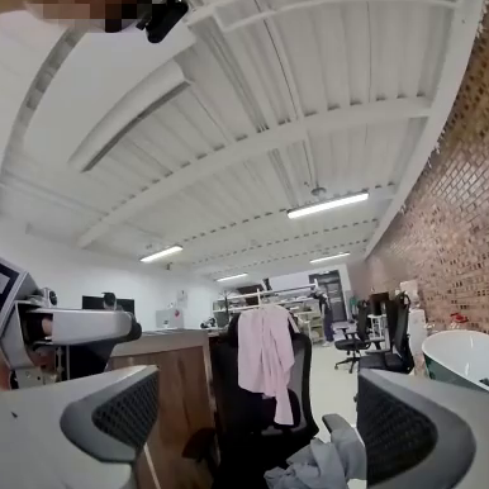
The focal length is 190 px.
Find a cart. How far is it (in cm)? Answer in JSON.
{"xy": [170, 409], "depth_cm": 72.5}
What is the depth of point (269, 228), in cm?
407.2
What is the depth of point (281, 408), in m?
0.77
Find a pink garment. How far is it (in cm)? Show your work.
Location: (266, 359)
Endpoints: (237, 365), (292, 365)
Size in the image = 292 - 237 = 55 px
True size ~ 26.4 cm
Distance from the camera = focal length * true size / size in the image = 190 * 26.4 / 55 = 91.2 cm
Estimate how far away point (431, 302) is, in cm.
210.5
